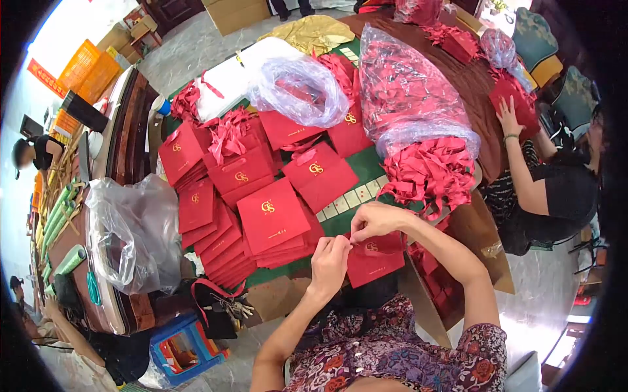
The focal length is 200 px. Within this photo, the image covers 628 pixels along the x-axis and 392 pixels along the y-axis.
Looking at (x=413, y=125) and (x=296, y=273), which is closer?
(x=413, y=125)

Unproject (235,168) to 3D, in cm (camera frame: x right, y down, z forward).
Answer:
(-16.3, -6.2, 45.4)

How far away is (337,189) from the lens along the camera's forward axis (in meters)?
0.491

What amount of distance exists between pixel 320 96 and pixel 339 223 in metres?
0.329

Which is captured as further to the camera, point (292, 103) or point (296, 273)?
point (296, 273)

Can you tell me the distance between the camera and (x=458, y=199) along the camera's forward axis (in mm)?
417

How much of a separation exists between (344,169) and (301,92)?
0.225 metres

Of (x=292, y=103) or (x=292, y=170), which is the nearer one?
(x=292, y=103)

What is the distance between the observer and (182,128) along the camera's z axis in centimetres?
47.8

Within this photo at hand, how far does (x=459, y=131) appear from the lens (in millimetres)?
350

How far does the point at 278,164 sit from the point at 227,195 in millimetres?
158

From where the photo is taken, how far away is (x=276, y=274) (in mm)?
470

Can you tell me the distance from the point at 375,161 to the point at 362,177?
5.3 centimetres

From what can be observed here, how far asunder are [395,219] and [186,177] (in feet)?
1.728

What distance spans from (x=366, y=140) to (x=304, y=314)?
1.445 ft

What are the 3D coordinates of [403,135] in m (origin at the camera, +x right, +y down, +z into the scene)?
(0.212, -0.126, 0.384)

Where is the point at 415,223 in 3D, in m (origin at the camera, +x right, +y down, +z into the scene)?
(0.194, 0.051, 0.313)

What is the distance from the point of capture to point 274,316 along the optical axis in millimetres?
452

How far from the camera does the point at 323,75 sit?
421 millimetres

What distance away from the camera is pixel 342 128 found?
1.624ft

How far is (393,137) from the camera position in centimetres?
40.1
